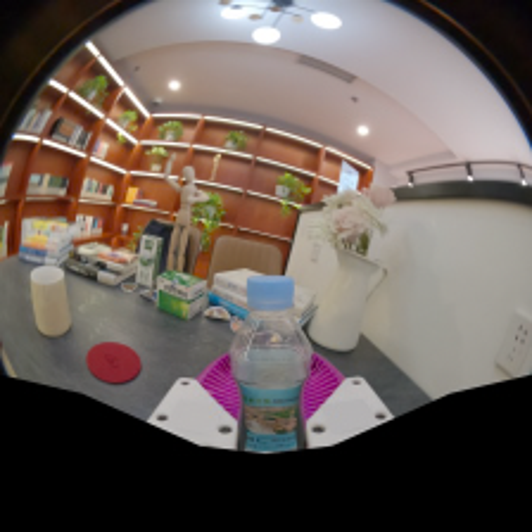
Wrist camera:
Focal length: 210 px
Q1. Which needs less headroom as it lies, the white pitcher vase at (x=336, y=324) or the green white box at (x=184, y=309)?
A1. The green white box is less tall.

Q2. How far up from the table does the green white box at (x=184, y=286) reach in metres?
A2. Its top is 0.076 meters up.

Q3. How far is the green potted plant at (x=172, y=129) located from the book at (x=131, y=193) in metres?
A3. Approximately 0.925 meters.

